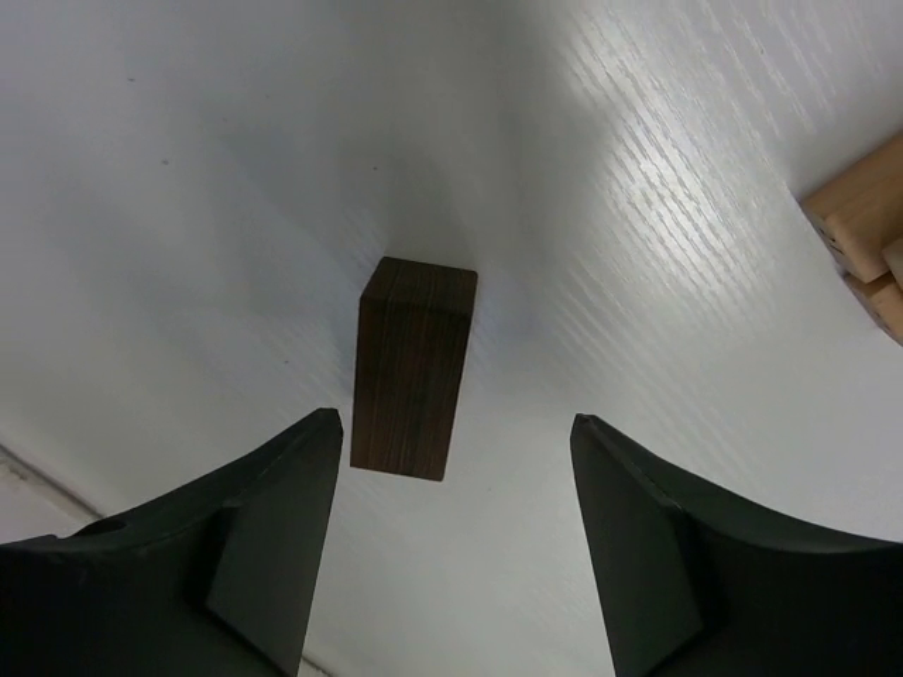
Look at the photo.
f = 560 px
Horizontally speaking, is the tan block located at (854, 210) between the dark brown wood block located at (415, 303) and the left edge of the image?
No.
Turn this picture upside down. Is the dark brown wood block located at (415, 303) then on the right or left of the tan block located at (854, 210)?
Right.
